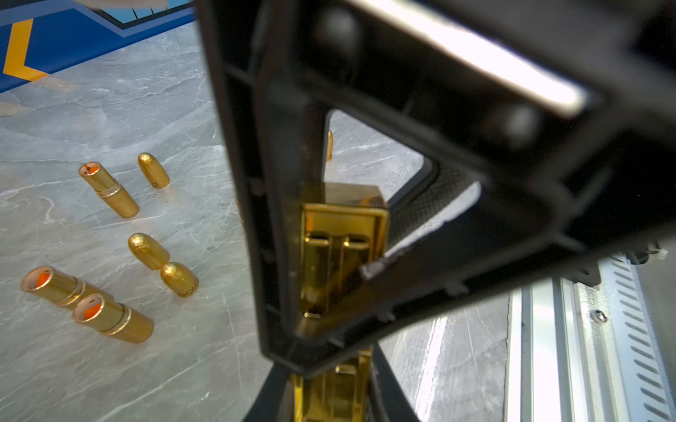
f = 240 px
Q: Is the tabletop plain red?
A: No, the tabletop is grey with pale marble-like veins.
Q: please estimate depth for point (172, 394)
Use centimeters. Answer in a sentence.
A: I'd estimate 17.2 cm.
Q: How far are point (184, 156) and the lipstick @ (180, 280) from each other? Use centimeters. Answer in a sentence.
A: I get 17.4 cm.
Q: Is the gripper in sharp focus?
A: No, the nearest parts of the gripper look blurry, while the table is clearer.
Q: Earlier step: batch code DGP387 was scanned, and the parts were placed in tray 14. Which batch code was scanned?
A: The scanned batch code was DGP387.
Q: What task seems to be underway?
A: Handling or assembling small metallic parts
